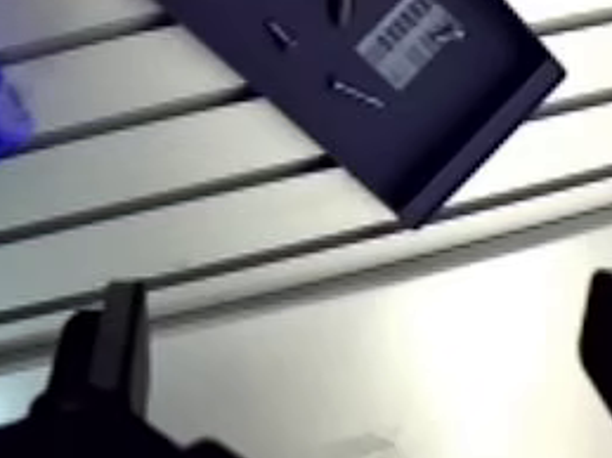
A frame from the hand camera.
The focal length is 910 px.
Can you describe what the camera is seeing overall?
A dark, flat-sided object with a printed label rests at an angle on a pale surface crossed by dark grooves. Black gripper parts show at the lower left and right edge, and a bit of something blue is at the left edge. The smooth area in the lower part of the view is brightly lit.
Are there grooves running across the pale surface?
Yes, several dark grooves run across it.
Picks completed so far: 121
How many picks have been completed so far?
121 picks
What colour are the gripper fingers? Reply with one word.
Black
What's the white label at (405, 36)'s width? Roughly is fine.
About 51 millimetres.
